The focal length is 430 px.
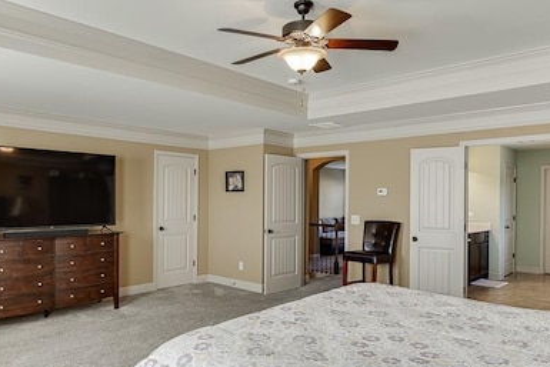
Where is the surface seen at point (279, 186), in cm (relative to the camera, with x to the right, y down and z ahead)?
(4, 5, 649)

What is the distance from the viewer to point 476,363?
68.9 inches

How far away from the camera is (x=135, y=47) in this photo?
3401mm

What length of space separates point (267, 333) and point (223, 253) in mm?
4810

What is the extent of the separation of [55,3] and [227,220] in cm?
443

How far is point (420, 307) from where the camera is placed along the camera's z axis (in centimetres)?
262

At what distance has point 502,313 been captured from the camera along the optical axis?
2477mm

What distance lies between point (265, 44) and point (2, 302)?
3.52m

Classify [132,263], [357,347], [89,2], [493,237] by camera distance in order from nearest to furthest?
[357,347], [89,2], [132,263], [493,237]

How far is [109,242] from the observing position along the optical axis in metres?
5.01

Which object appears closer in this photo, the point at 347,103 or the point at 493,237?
the point at 347,103

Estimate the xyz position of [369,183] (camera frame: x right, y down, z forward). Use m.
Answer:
(1.28, 0.01, 6.13)

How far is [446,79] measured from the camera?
428 centimetres

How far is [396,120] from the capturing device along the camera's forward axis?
551 centimetres

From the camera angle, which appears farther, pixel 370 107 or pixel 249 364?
pixel 370 107

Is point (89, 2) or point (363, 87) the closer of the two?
point (89, 2)

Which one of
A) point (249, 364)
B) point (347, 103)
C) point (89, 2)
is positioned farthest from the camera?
point (347, 103)

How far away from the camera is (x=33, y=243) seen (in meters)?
4.31

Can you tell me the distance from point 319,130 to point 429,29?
3.07 metres

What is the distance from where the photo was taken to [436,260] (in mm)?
5486

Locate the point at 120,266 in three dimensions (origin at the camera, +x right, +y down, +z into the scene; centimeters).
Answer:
(-214, 115, 577)

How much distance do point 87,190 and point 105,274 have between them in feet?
3.45

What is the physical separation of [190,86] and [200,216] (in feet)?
10.8
